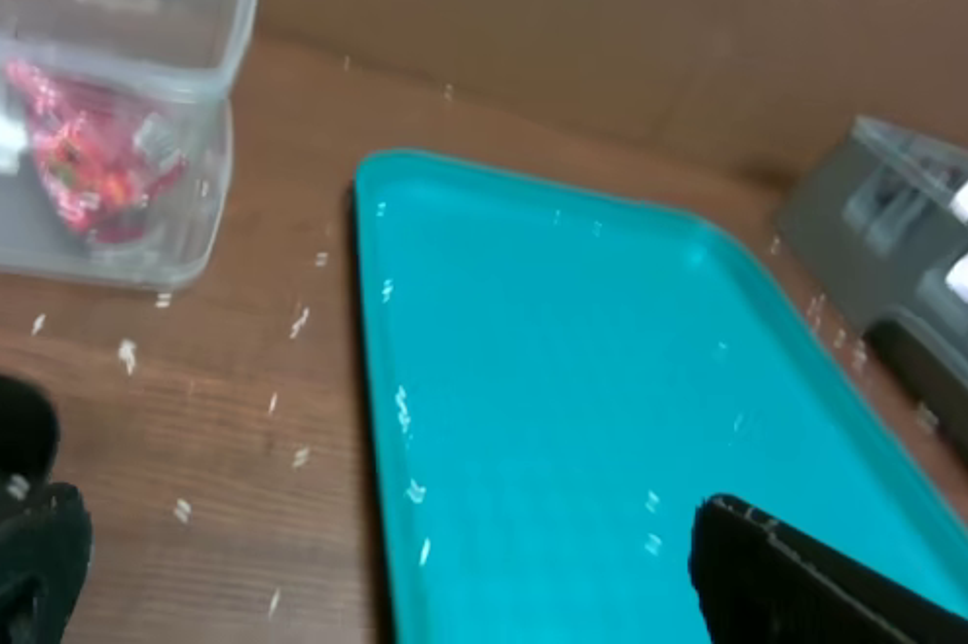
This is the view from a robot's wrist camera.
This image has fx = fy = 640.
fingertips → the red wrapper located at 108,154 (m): 0.24
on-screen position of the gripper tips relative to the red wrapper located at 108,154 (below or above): below
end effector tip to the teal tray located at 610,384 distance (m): 0.26
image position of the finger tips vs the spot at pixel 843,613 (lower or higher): higher
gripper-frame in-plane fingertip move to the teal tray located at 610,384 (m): 0.11 right and 0.11 down
